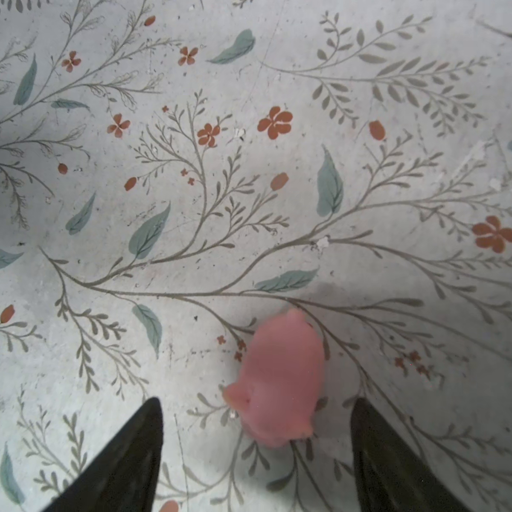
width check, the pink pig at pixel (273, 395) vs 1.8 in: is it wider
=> Nope.
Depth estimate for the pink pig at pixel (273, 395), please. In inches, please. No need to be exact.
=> 4
